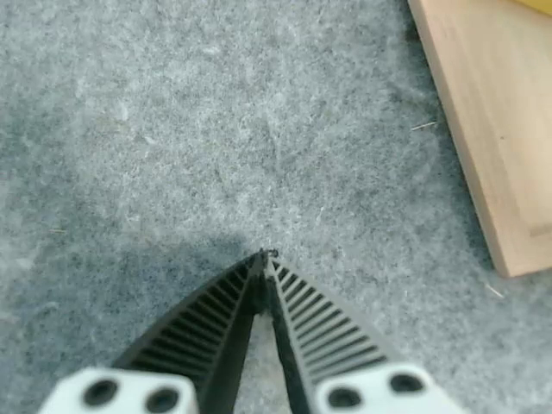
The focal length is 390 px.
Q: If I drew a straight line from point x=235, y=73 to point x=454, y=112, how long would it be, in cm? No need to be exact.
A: 8 cm.
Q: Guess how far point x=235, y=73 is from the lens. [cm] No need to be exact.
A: 14 cm.
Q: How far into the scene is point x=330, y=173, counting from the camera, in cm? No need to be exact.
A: 14 cm.
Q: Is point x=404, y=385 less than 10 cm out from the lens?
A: Yep.
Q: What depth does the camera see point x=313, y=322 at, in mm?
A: 91 mm.
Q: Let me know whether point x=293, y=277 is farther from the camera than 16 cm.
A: Nope.
